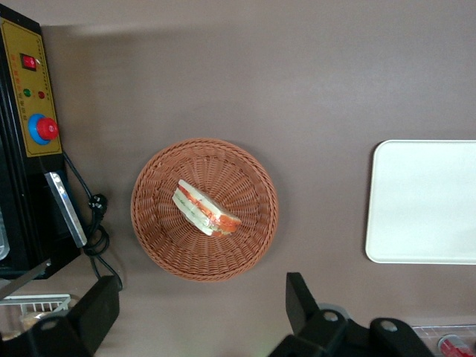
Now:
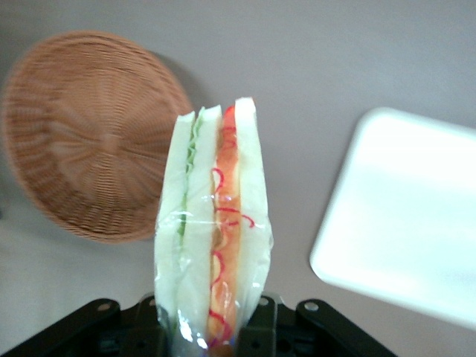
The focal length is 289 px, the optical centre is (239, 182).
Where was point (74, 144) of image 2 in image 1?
[180, 216]
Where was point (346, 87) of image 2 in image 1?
[359, 132]
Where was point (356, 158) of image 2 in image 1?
[378, 175]
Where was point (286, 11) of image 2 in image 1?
[310, 96]
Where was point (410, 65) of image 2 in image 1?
[395, 110]
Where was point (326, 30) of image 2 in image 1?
[338, 102]
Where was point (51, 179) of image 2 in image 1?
[168, 245]
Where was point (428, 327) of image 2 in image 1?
[461, 278]
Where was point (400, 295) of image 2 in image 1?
[435, 260]
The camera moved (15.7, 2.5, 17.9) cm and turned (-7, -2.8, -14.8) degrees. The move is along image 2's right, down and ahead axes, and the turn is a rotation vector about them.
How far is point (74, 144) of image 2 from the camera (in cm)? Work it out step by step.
Match in image 1: (180, 216)
Lens distortion: small
Corrected for the turn = (180, 216) rotated by (7, 2.8, 14.8) degrees = (193, 167)
Parallax in x = 193 - 74 = 119 px
Pixels from centre = 193 - 239 = -46 px
Depth = (focal length * move right - pixels from centre * move ahead) / parallax = (289 * 15.7 - (-46) * 17.9) / 119 = (4537.3 - (-823.4)) / 119 = 5360.7 / 119 = 45.0 cm
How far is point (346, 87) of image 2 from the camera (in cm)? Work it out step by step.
Match in image 1: (359, 132)
Lens distortion: small
Corrected for the turn = (359, 132) rotated by (7, 2.8, 14.8) degrees = (393, 130)
Parallax in x = 393 - 346 = 47 px
Pixels from centre = 393 - 239 = 154 px
Depth = (focal length * move right - pixels from centre * move ahead) / parallax = (289 * 15.7 - 154 * 17.9) / 47 = (4537.3 - 2756.6) / 47 = 1780.7 / 47 = 37.9 cm
